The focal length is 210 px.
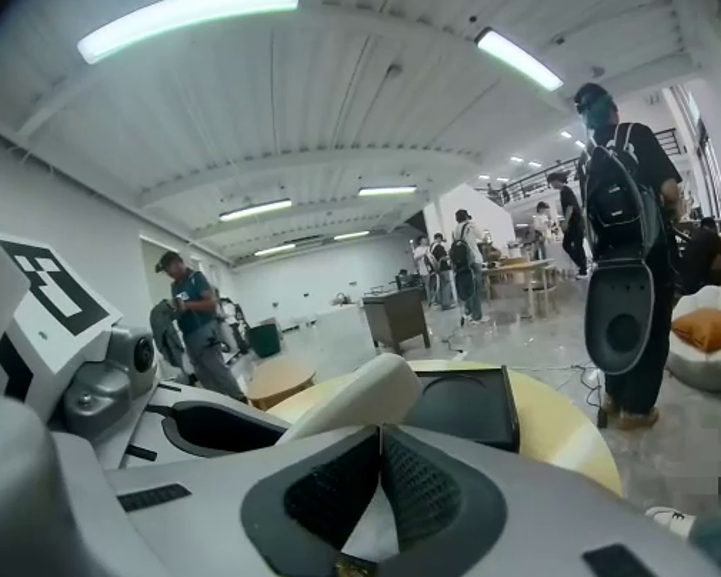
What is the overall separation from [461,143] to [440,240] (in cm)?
178.6

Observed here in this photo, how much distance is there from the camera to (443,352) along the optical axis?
2.229 metres

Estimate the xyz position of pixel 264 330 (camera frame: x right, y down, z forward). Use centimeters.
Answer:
(-182.9, 76.3, 391.8)

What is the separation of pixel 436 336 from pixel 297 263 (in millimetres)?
3545

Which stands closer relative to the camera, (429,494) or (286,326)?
(429,494)

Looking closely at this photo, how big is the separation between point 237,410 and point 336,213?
17.040ft

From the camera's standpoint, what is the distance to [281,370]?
1613 mm

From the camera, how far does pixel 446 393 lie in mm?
254

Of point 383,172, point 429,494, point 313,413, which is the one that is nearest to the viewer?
point 429,494

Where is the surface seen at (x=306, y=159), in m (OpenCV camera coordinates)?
(-0.741, -1.752, 2.758)

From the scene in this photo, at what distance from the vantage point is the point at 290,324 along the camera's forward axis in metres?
4.850

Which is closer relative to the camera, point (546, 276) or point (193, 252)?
point (546, 276)

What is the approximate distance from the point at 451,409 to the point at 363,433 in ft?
0.608

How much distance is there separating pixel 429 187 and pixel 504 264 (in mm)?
2692

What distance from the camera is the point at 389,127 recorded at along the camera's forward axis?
8.550ft

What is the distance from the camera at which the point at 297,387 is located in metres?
1.293

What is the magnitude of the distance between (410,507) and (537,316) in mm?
3322

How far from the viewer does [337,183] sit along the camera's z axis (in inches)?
152.15

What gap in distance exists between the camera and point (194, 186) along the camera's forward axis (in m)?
2.353

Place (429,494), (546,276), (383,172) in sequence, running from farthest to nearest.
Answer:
(383,172), (546,276), (429,494)

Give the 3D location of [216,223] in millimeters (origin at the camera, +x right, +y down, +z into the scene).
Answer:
(-2773, -1309, 3820)

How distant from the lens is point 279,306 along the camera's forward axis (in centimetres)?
486.6
